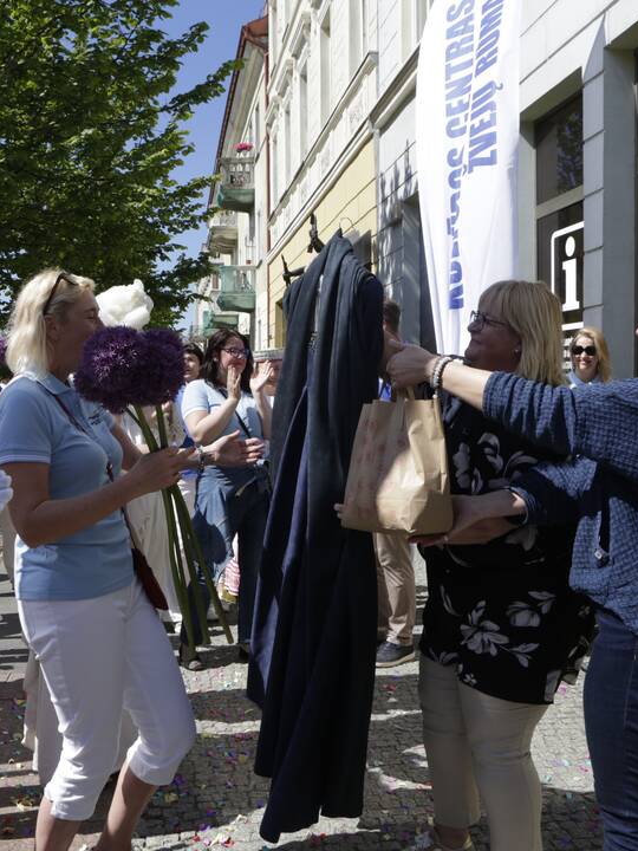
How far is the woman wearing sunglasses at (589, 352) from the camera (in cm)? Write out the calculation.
Edges: (587, 326), (587, 384)
Physical span ≈ 35.1 cm
Span in pixels = 384 − 326 = 58 px
Focal length ≈ 870 px
Depth = focal length × physical span ÷ span in pixels = 870 × 35.1 ÷ 58 = 526.5 cm
